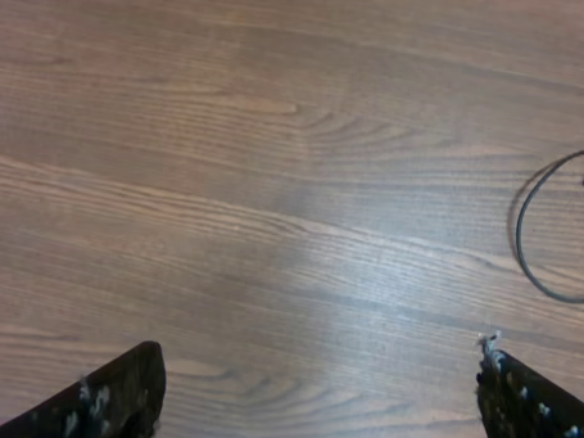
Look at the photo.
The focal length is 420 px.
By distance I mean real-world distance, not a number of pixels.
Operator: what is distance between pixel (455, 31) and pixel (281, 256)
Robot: 0.330 m
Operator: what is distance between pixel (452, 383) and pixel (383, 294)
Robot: 0.112 m
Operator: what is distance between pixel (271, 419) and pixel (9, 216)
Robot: 0.341 m
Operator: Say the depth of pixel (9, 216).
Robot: 0.458 m
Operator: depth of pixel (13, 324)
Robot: 0.439 m
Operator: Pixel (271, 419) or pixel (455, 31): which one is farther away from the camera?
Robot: pixel (455, 31)
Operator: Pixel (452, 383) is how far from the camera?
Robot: 0.407 m
